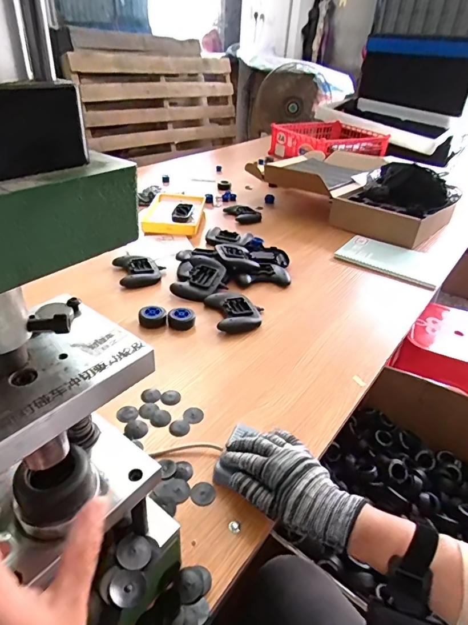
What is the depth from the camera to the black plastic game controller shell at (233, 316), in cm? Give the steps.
Edges: (210, 308), (262, 308)
True size across the view ~ 10.8 cm
Size in the image = 262 - 210 = 52 px
Focal length ~ 410 px
Distance from the camera = focal length * true size / size in the image = 410 * 10.8 / 52 = 85.2 cm
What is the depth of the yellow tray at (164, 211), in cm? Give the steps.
Edges: (142, 215), (203, 215)
True size across the view ~ 18.7 cm
Size in the image = 203 - 142 = 61 px
Distance from the camera = focal length * true size / size in the image = 410 * 18.7 / 61 = 125.7 cm
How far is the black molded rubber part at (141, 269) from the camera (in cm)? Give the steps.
Edges: (112, 262), (164, 268)
True size across the view ~ 12.5 cm
Size in the image = sqrt((164 - 112)**2 + (268 - 262)**2) = 52 px
Distance from the camera = focal length * true size / size in the image = 410 * 12.5 / 52 = 98.6 cm
